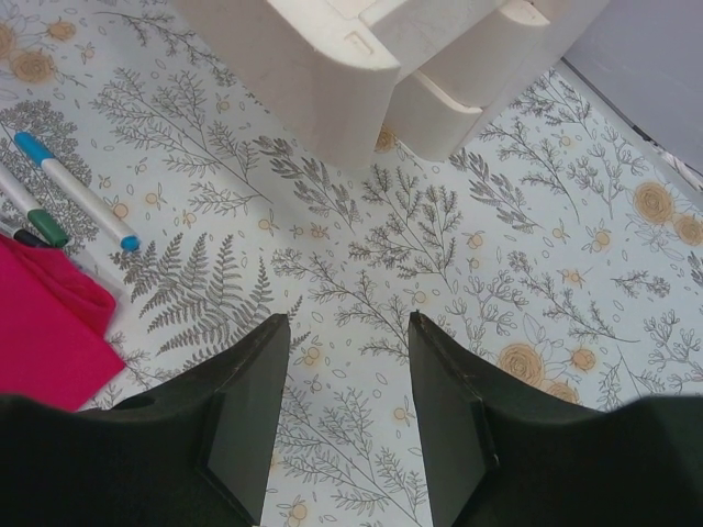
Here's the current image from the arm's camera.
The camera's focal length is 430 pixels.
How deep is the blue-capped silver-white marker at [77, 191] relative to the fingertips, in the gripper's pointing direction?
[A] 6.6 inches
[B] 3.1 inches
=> [A]
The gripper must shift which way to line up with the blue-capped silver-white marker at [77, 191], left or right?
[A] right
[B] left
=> [B]
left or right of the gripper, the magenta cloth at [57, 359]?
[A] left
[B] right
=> [A]
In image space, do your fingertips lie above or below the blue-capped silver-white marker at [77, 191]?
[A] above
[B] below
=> [B]
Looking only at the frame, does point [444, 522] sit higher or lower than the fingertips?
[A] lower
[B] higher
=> [A]
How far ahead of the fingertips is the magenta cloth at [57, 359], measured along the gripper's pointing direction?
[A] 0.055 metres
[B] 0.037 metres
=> [A]
